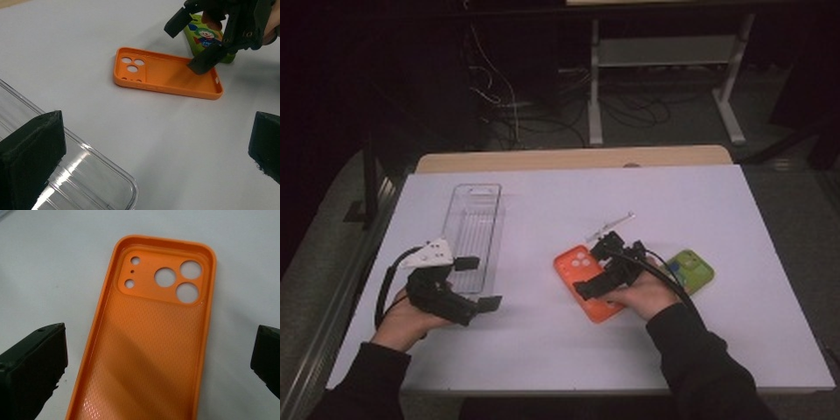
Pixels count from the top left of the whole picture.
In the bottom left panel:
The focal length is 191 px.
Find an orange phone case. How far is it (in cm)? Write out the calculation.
Position in the image: (151, 341)
Edge pixels: (92, 325), (206, 341)
Size in the image = √((206 - 92)² + (341 - 325)²) = 115 px
Actual size ≈ 7.9 cm
Depth = focal length × actual size / size in the image = 191 × 7.9 / 115 = 13.1 cm
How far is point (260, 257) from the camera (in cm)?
14.6
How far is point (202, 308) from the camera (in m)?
0.135
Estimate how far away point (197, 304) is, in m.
0.136
